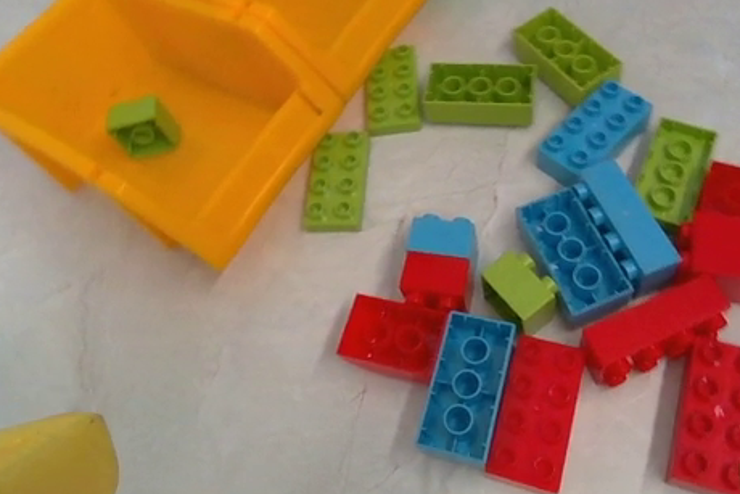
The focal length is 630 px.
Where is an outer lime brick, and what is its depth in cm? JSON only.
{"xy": [567, 53], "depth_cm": 38.5}
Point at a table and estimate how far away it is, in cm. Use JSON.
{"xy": [160, 432], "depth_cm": 31.5}
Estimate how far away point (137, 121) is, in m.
0.38
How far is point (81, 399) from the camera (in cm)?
33.0
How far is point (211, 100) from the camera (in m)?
0.42
